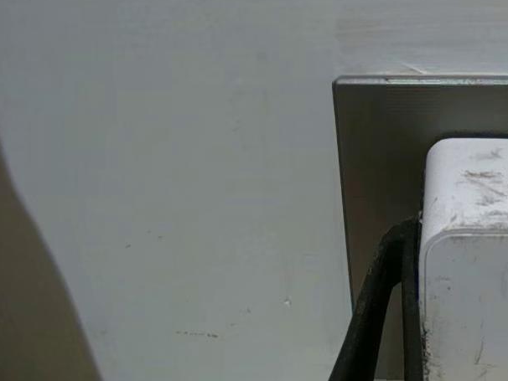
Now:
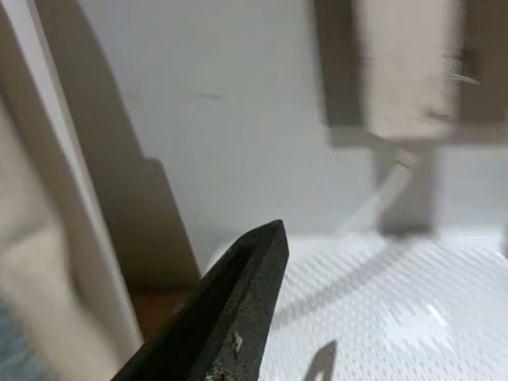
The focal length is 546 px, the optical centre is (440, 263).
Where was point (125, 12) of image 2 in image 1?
[95, 228]
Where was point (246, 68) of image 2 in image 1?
[257, 299]
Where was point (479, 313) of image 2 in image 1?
out of view
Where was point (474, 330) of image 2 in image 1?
out of view
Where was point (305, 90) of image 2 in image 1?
[339, 328]
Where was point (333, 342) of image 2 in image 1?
out of view
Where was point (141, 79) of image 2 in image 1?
[112, 310]
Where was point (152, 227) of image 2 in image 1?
out of view
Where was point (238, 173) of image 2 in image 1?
out of view
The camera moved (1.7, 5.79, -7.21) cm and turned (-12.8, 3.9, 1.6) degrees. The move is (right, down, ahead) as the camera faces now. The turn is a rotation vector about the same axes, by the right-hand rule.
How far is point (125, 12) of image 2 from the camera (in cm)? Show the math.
Match in image 1: (95, 228)
Lens distortion: small
Without the rotation = (95, 228) rotated by (12.8, -3.9, -1.6) degrees = (22, 108)
Shift in x = 22 - 125 = -103 px
Pixels from centre = 22 - 440 = -418 px
Depth = (focal length * move right - pixels from centre * move ahead) / shift = (546 * 1.7 - (-418) * (-7.21)) / (-103) = (928.2 - 3013.78) / (-103) = -2085.58 / (-103) = 20.2 cm
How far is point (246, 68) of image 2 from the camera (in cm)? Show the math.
Match in image 1: (257, 299)
Lens distortion: small
Without the rotation = (257, 299) rotated by (12.8, -3.9, -1.6) degrees = (212, 181)
Shift in y = 181 - 68 = 113 px
Pixels from centre = 181 - 263 = -82 px
Depth = (focal length * move down - pixels from centre * move ahead) / shift = (546 * 5.79 - (-82) * (-7.21)) / 113 = (3161.34 - 591.22) / 113 = 2570.12 / 113 = 22.7 cm
